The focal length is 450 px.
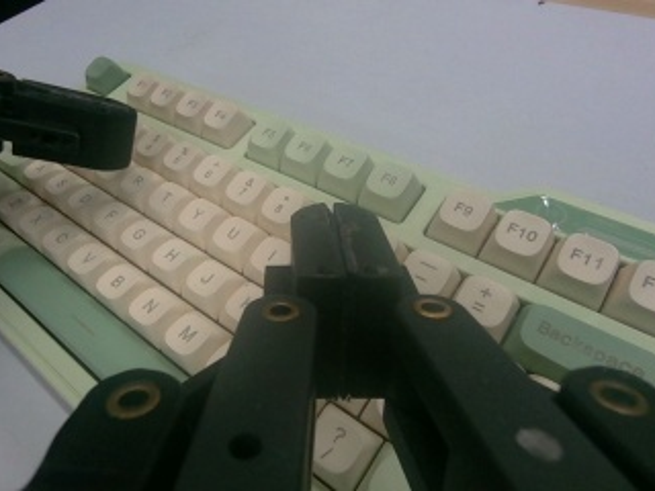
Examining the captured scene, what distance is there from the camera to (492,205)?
0.148 meters

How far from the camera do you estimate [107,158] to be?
15.8 cm

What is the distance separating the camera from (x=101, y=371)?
5.44 inches

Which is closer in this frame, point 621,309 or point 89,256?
point 621,309

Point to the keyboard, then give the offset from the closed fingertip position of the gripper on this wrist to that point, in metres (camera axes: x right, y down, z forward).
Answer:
(570, 269), offset (0.069, 0.000, 0.021)

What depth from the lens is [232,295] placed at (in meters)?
0.147

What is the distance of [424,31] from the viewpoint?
0.967 feet

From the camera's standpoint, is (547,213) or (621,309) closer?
(621,309)

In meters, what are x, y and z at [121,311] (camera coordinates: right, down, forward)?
(-0.071, 0.023, 0.149)

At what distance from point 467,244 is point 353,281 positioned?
87 millimetres

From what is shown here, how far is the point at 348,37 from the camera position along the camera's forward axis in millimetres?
301

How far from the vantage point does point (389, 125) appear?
0.241 meters

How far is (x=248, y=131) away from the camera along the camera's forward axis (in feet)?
0.657

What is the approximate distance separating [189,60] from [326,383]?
0.953ft

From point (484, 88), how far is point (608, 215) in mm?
126

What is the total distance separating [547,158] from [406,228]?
0.327 feet

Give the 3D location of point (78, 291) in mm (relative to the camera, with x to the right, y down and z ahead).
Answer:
(-92, 17, 158)

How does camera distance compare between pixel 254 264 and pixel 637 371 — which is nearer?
pixel 637 371
